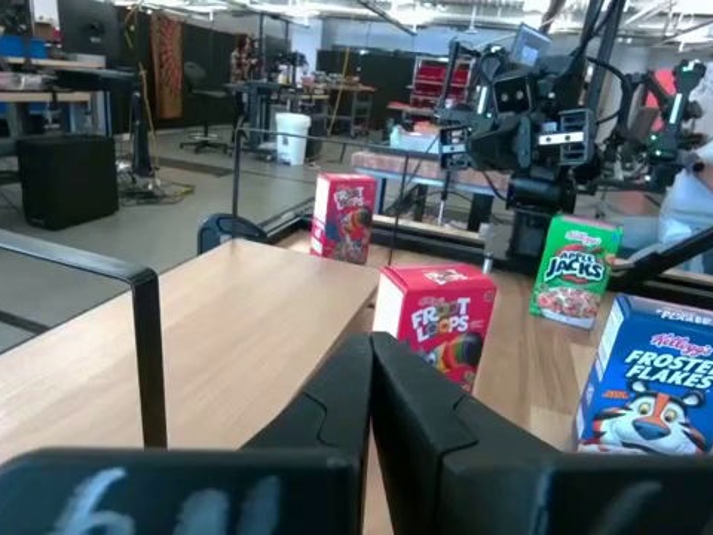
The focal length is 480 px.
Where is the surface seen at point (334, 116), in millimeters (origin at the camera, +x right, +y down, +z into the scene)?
(-214, -1458, 4660)

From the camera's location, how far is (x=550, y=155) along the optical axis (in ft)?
1.841

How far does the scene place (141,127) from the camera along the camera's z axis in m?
4.132

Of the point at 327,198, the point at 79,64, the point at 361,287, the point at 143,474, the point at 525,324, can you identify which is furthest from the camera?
the point at 79,64

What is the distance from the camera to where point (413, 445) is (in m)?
0.071

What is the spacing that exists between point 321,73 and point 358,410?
5.060 metres

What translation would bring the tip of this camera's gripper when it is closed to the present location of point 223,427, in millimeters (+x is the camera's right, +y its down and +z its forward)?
(-83, 75, 171)

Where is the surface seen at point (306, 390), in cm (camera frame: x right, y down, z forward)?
(-0.8, 1.9, 7.5)

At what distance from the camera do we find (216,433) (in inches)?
10.86

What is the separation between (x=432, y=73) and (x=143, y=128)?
2.639m

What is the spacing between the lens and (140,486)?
0.034m

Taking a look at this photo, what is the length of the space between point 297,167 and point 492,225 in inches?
174.67

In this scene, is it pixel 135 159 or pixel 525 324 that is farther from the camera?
pixel 135 159

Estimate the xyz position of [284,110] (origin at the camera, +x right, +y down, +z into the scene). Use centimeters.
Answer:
(-73.3, -158.4, 483.8)

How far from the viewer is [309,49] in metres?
4.774

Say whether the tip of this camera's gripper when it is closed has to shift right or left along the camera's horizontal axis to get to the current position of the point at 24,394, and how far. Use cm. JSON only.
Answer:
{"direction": "left", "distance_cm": 21.0}

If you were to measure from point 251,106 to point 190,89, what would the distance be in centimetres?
67.1

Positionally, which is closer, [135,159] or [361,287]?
[361,287]

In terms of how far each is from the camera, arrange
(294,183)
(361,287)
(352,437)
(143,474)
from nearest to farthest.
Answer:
1. (143,474)
2. (352,437)
3. (361,287)
4. (294,183)

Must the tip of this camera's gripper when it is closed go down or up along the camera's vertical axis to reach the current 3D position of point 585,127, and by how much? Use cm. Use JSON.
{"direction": "up", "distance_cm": 16.3}

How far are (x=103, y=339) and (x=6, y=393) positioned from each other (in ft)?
0.256

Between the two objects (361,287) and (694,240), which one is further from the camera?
(694,240)

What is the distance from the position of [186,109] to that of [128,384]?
512.7 centimetres

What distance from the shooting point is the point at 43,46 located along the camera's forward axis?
140.44 inches

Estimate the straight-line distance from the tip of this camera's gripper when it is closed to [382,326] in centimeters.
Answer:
23.3

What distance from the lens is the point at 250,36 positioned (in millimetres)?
4768

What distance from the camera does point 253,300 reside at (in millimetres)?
446
